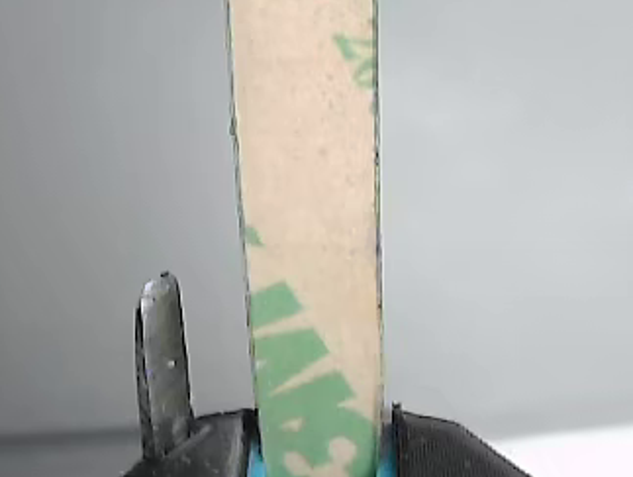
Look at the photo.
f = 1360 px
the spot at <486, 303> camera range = 27.5 cm
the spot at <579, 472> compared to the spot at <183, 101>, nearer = the spot at <183, 101>
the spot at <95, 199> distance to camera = 27.7 cm
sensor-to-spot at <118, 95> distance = 27.9 cm
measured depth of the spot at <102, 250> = 27.6 cm
